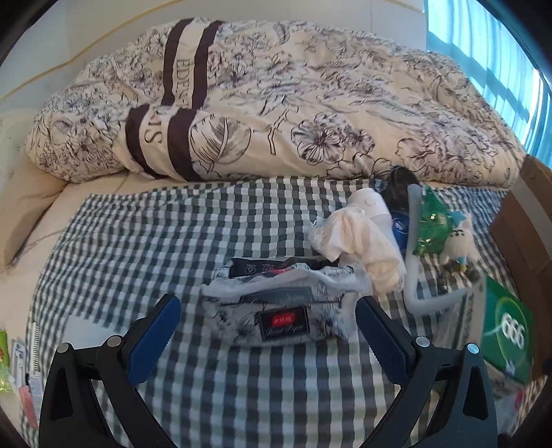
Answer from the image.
Pixel <361, 173> is more remote from the camera than pixel <214, 296> by 12 cm.
Of pixel <426, 255> and pixel <243, 352>, the one in front from the camera's view is pixel <243, 352>.
The distance between the lens and pixel <285, 293> is 14 cm.
